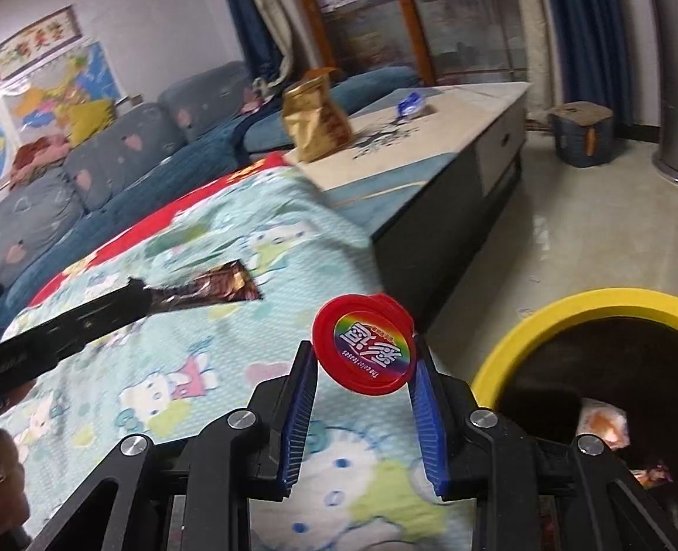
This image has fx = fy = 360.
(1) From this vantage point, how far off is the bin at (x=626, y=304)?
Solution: By my estimate, the bin at (x=626, y=304) is 25.2 centimetres from the camera.
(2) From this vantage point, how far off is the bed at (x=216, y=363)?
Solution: By my estimate, the bed at (x=216, y=363) is 28.5 centimetres from the camera.
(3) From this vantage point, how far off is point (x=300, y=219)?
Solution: By my estimate, point (x=300, y=219) is 43.5 centimetres from the camera.
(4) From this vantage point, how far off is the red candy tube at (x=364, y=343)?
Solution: By my estimate, the red candy tube at (x=364, y=343) is 11.0 centimetres from the camera.
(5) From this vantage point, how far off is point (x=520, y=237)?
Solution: By my estimate, point (x=520, y=237) is 115.4 centimetres from the camera.
